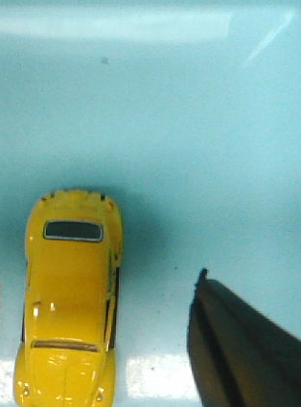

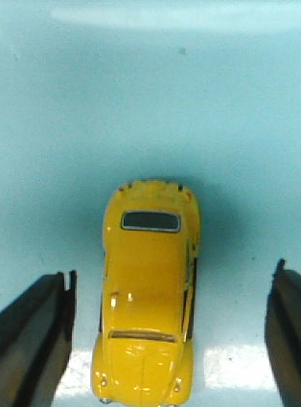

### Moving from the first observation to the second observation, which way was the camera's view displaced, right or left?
left

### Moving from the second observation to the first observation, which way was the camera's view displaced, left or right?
right

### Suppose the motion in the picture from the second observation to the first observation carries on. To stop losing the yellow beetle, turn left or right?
left

